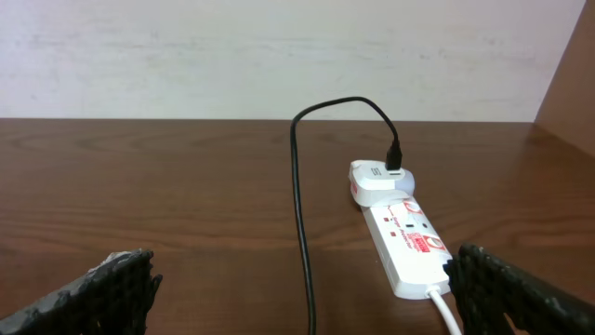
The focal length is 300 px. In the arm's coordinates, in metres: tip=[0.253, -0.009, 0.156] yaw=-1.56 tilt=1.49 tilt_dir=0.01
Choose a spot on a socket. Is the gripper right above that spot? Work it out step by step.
Socket: at (408, 236)
Where the gripper would land: below the picture
Gap right in the picture ≈ 0.117 m
Gap up in the picture ≈ 0.170 m
Picture right, in the arm's axes = (cos(yaw), sin(yaw)) = (cos(-1.56), sin(-1.56)) = (0.011, -1.000)
Picture up, in the arm's axes = (-sin(yaw), cos(yaw)) = (1.000, 0.011)
Move = gap right · picture right + gap up · picture up = 0.117 · (0.011, -1.000) + 0.170 · (1.000, 0.011) = (0.171, -0.115) m
Goal = tip + move = (0.253, -0.009) + (0.171, -0.115) = (0.424, -0.124) m
Distance to move = √(0.171² + (-0.115)²) = 0.206 m
Lined up (within 0.02 m)? 0.206 ≥ 0.02, so no
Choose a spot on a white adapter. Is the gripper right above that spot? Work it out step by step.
White adapter: at (381, 181)
Where the gripper would land: below the picture
Gap right in the picture ≈ 0.095 m
Gap up in the picture ≈ 0.220 m
Picture right, in the arm's axes = (cos(yaw), sin(yaw)) = (cos(-1.56), sin(-1.56)) = (0.011, -1.000)
Picture up, in the arm's axes = (-sin(yaw), cos(yaw)) = (1.000, 0.011)
Move = gap right · picture right + gap up · picture up = 0.095 · (0.011, -1.000) + 0.220 · (1.000, 0.011) = (0.221, -0.093) m
Goal = tip + move = (0.253, -0.009) + (0.221, -0.093) = (0.474, -0.102) m
Distance to move = √(0.221² + (-0.093)²) = 0.240 m
Lined up (within 0.02 m)? 0.240 ≥ 0.02, so no
